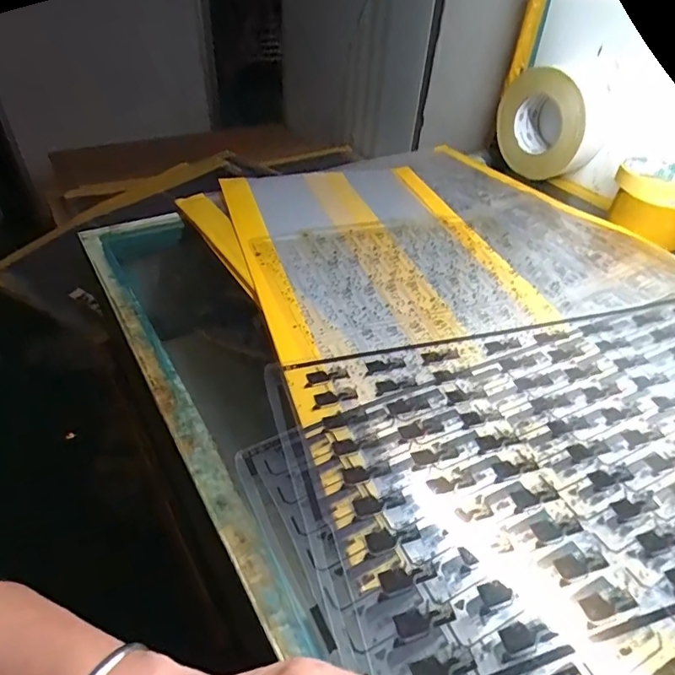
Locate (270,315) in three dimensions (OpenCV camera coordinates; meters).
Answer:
(-0.061, -0.020, 0.453)

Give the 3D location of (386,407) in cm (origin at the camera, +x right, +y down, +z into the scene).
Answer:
(3.6, 5.2, 36.8)

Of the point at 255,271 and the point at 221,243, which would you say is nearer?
the point at 255,271

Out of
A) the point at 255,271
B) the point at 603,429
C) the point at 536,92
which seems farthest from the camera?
the point at 536,92

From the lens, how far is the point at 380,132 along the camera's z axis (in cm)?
121.4

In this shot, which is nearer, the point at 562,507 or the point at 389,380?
the point at 562,507

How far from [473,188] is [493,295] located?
0.26 meters

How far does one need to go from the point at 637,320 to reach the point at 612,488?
0.21 metres

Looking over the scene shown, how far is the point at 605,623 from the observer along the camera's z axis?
26.1cm

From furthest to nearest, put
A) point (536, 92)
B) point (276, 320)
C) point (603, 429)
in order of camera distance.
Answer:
point (536, 92), point (276, 320), point (603, 429)

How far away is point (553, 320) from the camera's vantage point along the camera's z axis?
1.527ft

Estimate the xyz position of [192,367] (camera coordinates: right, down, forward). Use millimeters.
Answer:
(-180, 37, 621)

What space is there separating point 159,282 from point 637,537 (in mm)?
568

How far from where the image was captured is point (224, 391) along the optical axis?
25.20 inches

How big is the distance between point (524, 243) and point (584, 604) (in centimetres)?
40.5

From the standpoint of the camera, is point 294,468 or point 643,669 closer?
point 643,669

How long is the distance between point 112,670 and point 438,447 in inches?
8.68

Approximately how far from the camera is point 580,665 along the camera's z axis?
0.808 feet

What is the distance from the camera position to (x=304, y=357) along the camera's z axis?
0.41 metres

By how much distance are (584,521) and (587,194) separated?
566 mm

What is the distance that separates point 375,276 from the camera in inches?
19.61

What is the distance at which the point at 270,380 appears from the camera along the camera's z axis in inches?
15.50

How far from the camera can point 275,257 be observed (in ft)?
1.68
